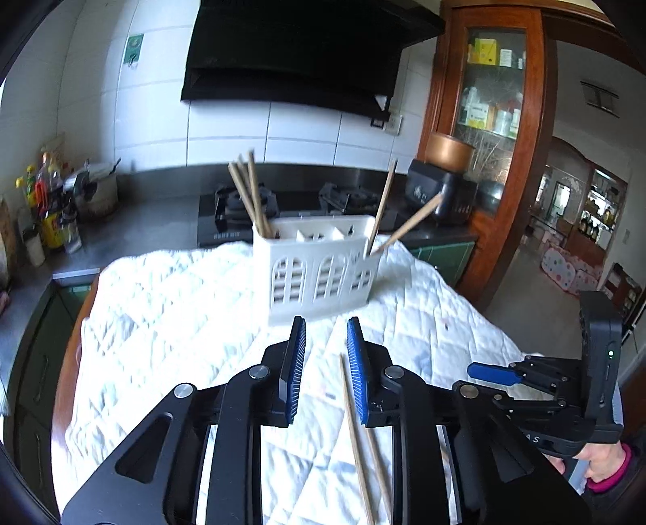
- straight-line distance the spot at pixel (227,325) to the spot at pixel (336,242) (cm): 19.9
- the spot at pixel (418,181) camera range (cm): 98.7
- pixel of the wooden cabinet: (492,120)
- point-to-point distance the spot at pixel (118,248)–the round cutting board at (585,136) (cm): Round cutting board not visible
